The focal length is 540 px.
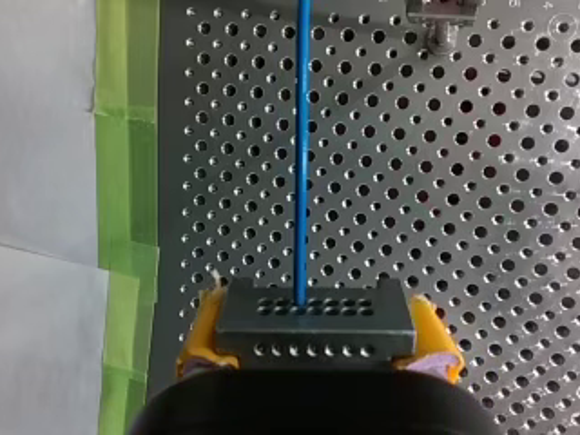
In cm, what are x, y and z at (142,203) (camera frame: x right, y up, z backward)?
(-11.2, 1.0, -41.9)

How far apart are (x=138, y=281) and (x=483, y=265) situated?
259mm

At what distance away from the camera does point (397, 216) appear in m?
0.372

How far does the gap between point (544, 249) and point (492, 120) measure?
3.57 inches

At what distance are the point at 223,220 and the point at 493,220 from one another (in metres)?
0.190

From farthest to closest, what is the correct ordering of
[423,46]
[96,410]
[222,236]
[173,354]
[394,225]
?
[96,410], [173,354], [222,236], [394,225], [423,46]

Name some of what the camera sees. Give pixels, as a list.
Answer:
- blue cable (303, 153)
- small fixture (443, 13)
- dark grey connector (316, 321)

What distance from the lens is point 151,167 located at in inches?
16.24

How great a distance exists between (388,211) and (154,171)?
176 millimetres

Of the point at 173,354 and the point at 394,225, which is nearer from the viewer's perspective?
the point at 394,225

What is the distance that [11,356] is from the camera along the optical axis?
486mm

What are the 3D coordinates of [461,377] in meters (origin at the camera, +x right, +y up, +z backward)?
(0.121, -0.113, -0.380)

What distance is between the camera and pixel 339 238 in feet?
1.262

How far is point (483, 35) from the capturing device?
34.0 cm

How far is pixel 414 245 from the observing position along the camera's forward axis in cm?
37.2

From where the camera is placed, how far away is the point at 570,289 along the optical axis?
35.1 centimetres

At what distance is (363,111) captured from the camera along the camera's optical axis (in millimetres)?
366

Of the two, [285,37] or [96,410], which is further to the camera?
[96,410]
